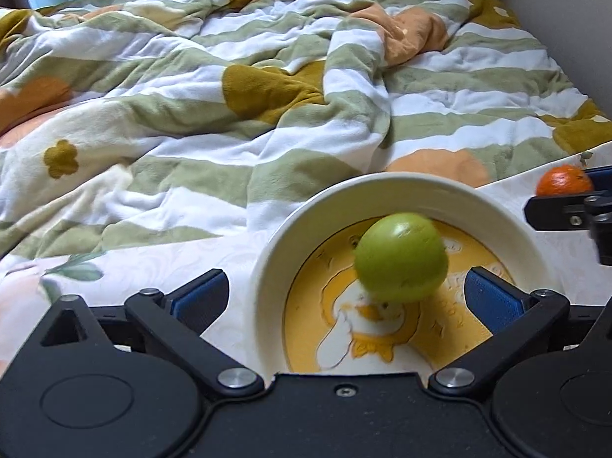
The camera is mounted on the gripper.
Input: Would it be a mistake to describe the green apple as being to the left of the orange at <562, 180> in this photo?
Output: No.
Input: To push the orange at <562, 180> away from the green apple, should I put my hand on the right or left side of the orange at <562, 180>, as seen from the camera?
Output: Left.
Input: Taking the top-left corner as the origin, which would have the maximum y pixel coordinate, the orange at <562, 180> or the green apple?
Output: The green apple.
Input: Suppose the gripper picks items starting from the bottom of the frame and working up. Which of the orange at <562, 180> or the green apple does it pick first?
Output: The green apple.
